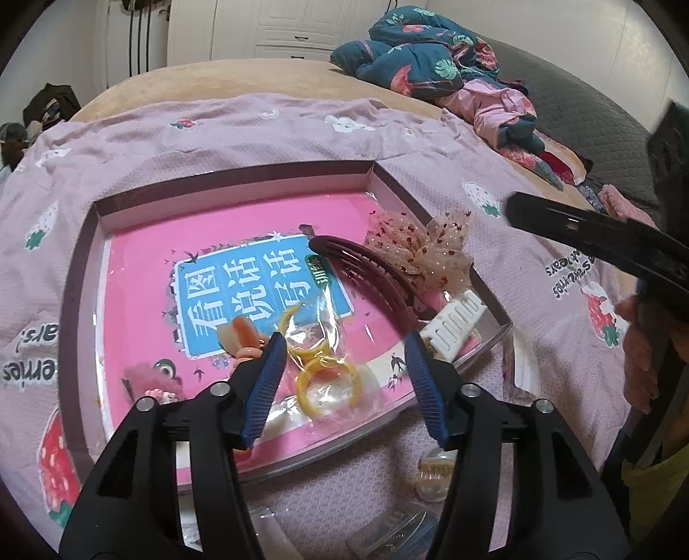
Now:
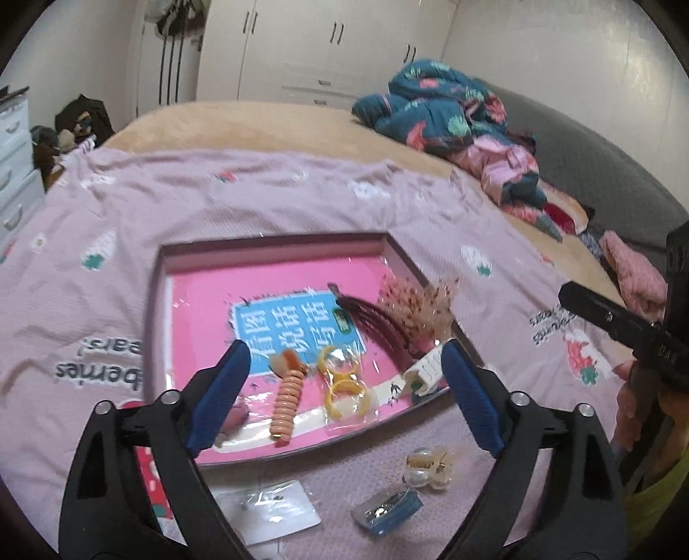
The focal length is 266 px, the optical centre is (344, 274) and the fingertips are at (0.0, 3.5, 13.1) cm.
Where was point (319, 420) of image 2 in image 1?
[290, 418]
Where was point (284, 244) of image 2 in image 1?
[244, 181]
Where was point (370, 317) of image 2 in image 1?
[357, 264]
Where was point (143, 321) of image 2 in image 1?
[63, 297]
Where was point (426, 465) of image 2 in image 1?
[445, 471]
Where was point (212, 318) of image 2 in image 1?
[151, 284]
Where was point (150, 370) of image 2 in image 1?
[73, 359]
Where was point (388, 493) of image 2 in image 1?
[395, 513]
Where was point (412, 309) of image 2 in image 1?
[414, 252]
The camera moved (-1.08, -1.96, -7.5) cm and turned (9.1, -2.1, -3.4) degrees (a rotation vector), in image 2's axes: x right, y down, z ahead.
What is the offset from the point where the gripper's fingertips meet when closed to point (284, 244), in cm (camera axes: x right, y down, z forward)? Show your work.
In image 1: (244, 181)
Lens distortion: too large to triangulate
Depth ≈ 31.6 cm
Right of the camera ≈ -7.2 cm
Down from the camera ≈ -3.7 cm
From the fingertips = (right, down, depth) − fingertips = (-7.2, -3.7, 31.6) − (0.0, 3.5, 13.1) = (-7.2, -7.2, 18.5) cm
Is that point where the fingertips would close? no
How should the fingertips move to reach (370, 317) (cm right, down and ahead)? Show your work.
In image 1: (357, 264)
Lens distortion: small
Without the rotation = (357, 264) rotated by (-9.1, 2.1, 3.4) degrees = (366, 308)
Disparity in y = 308 − 317 = -9 px, too small to triangulate
Depth ≈ 27.8 cm
Right of the camera = (x − centre x) × depth / focal length = (370 − 344) × 27.8 / 266 = 2.7 cm
Down from the camera = (y − centre y) × depth / focal length = (317 − 274) × 27.8 / 266 = 4.5 cm
From the fingertips = (right, down, depth) − fingertips = (2.7, 4.5, 27.8) − (0.0, 3.5, 13.1) = (2.7, 1.0, 14.7) cm
Is that point where the fingertips would close? no
